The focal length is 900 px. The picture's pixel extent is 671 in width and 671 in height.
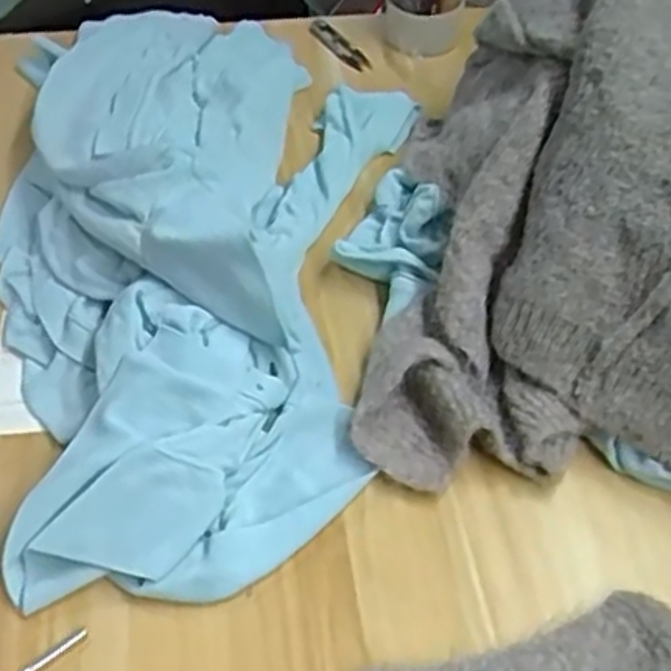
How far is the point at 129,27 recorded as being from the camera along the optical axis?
97.4cm

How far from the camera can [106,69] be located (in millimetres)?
904

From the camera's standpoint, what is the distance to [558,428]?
1.988 ft

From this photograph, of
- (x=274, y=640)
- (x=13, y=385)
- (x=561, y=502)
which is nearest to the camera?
(x=274, y=640)

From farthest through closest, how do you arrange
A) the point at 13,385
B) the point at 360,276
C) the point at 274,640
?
the point at 360,276
the point at 13,385
the point at 274,640

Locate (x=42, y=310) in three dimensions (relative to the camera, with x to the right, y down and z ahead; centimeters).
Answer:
(-22.3, -1.9, 68.8)

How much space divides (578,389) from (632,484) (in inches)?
2.88

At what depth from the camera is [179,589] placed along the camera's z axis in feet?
1.781

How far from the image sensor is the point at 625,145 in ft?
1.977

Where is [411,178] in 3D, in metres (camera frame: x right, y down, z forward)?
(0.066, -0.135, 0.786)

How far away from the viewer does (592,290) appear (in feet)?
2.001

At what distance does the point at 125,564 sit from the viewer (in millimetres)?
537

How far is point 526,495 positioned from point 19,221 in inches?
19.22

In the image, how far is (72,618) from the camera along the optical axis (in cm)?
53.9

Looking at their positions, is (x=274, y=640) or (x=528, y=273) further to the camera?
(x=528, y=273)

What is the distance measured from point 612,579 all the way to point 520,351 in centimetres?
16.3

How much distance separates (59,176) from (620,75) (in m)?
0.439

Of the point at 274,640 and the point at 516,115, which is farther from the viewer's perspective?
the point at 516,115

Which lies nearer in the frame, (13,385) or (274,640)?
(274,640)

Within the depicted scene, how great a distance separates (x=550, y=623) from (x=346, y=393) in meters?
0.238

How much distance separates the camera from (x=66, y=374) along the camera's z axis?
0.657 meters

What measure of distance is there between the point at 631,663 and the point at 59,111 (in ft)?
2.158

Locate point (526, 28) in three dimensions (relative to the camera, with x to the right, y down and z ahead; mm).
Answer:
(150, -240, 723)
